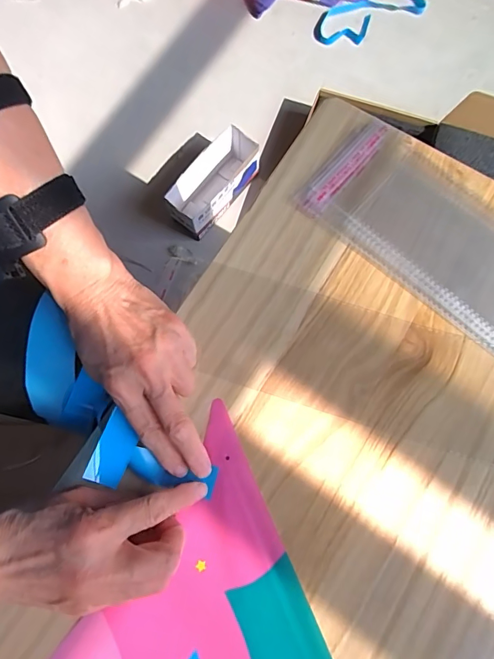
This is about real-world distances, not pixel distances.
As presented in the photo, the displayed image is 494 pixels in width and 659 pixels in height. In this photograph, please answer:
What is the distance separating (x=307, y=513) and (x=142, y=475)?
4.82 inches

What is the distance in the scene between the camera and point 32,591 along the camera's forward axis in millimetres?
240

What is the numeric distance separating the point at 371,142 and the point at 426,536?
1.036 feet

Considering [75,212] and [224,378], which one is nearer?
[75,212]

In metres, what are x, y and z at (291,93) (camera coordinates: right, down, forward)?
(0.103, -0.549, 0.963)

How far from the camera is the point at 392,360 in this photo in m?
0.322

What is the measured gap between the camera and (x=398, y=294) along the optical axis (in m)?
0.334

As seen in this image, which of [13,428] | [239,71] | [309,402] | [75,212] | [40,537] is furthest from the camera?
[239,71]

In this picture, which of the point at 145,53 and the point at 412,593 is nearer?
the point at 412,593

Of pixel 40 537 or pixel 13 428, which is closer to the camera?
pixel 40 537

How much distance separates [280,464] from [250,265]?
0.158 meters

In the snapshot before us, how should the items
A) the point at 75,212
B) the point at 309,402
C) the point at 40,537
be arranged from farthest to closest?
the point at 309,402 → the point at 75,212 → the point at 40,537

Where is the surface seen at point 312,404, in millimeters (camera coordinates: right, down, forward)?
(50, 57, 316)

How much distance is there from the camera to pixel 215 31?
100.9cm

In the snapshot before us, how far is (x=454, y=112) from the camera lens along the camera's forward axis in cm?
82.5

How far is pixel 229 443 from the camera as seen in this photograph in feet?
1.012

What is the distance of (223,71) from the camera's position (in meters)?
0.991

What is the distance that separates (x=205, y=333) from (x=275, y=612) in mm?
203

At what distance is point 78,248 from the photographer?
278 mm

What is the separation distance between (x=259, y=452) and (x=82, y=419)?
0.151m

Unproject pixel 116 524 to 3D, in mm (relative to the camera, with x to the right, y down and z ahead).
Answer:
(-78, 117, 249)

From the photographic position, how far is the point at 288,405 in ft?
1.036

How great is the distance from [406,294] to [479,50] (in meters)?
0.954
